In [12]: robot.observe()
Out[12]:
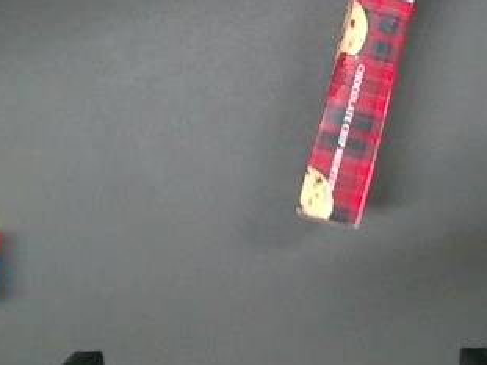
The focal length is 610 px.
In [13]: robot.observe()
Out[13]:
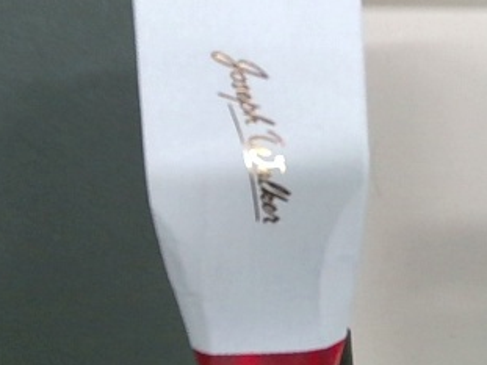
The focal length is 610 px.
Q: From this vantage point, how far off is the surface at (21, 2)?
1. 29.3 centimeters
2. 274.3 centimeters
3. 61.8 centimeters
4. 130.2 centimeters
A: 1
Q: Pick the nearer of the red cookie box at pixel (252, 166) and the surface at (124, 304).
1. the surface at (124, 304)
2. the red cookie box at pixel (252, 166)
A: 2
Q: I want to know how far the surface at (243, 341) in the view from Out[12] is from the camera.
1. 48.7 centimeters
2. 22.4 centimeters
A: 1
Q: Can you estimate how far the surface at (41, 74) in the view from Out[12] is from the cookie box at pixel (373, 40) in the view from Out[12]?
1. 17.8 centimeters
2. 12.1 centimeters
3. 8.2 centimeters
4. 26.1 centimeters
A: 4
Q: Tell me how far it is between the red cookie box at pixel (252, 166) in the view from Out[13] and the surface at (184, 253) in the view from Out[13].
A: 1.9 centimeters
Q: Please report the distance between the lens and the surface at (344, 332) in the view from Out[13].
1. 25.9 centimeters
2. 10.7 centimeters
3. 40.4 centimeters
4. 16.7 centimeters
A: 2
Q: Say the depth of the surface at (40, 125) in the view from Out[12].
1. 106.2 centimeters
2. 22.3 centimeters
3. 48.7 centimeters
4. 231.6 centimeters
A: 3
